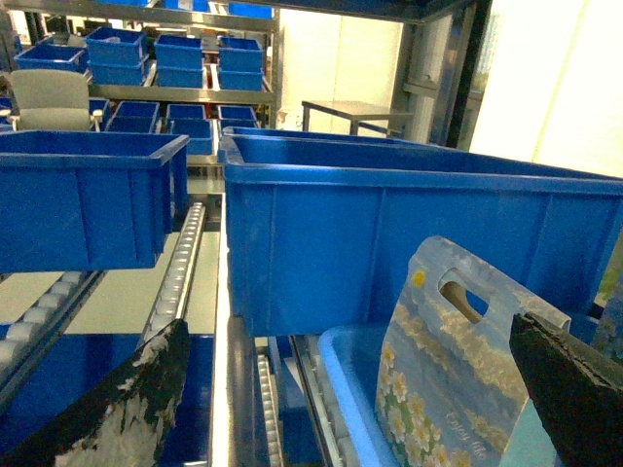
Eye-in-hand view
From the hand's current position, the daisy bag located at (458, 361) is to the right.
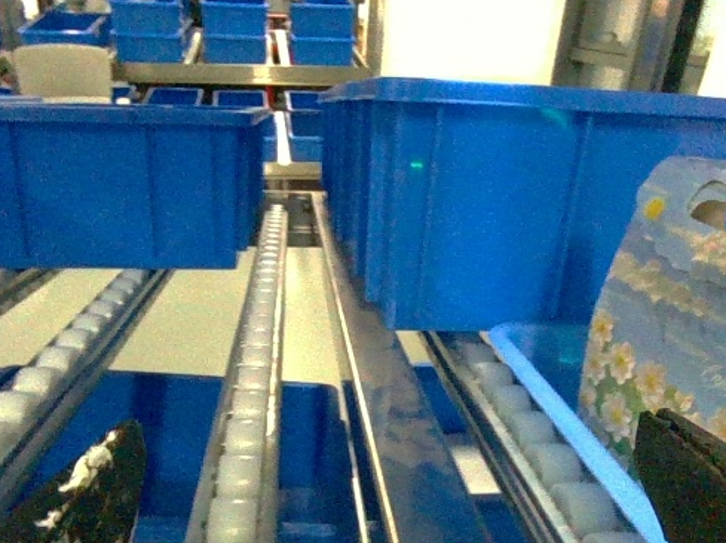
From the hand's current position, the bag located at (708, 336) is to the right.
